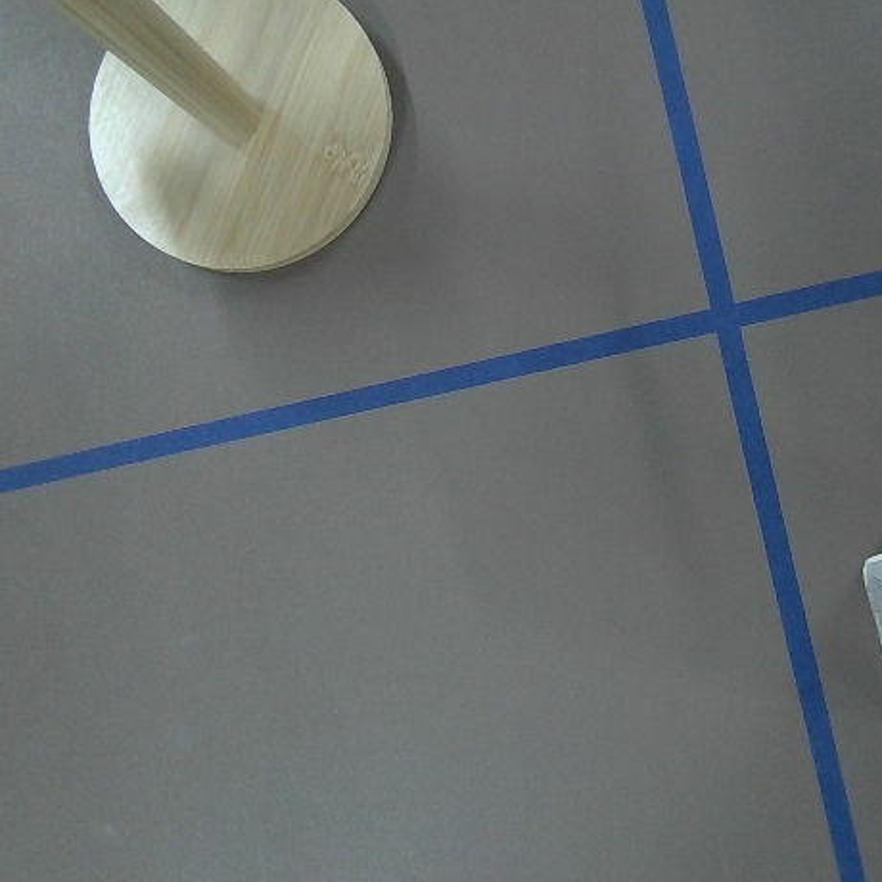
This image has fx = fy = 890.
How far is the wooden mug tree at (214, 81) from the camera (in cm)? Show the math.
Actual size: about 12.1 cm
Edge pixels: (91, 137), (353, 18)
Size in pixels = sqrt((353 - 91)^2 + (137 - 18)^2) = 288 px
Distance = focal length * actual size / size in pixels = 890 * 12.1 / 288 = 37.4 cm
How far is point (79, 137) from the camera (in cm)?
38.8
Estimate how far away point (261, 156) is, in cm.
37.0
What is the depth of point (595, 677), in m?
0.370
